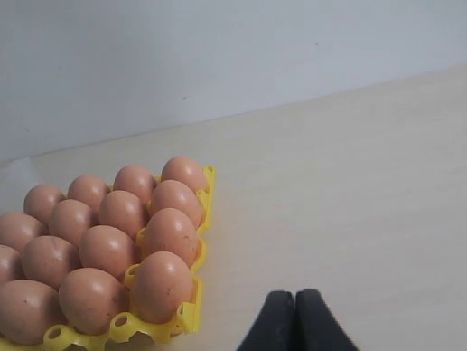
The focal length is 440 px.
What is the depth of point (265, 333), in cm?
9.2
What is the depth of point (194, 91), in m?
0.664
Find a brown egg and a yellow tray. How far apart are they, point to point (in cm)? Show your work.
Brown egg: pixel (91, 296), depth ≈ 31.4 cm
Yellow tray: pixel (60, 336), depth ≈ 30.9 cm
Difference across the image ≈ 3.3 cm
Depth difference = 31.4 - 30.9 = 0.5 cm
Total distance = √(difference across the image² + depth difference²) = √(3.3² + 0.5²) = 3.3 cm
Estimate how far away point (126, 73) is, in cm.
64.1
